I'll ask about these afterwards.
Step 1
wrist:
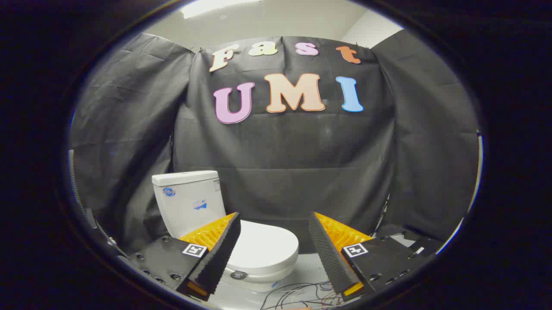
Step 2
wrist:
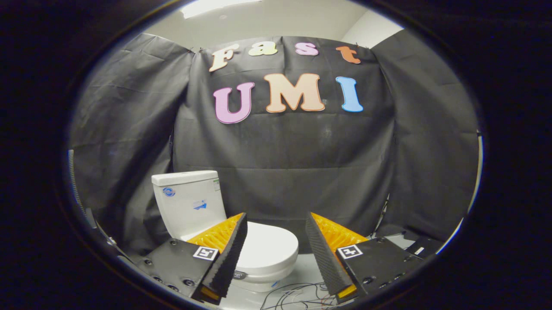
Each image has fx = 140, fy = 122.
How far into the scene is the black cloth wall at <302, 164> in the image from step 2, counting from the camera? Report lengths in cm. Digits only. 81.2
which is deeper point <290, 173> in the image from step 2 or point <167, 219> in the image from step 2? point <290, 173> in the image from step 2
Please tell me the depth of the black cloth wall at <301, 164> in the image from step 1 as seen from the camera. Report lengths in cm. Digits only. 81.4
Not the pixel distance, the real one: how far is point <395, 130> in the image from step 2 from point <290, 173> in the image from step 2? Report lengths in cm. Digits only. 85.1
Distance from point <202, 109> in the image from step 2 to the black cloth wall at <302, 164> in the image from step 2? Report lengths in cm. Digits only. 78.9
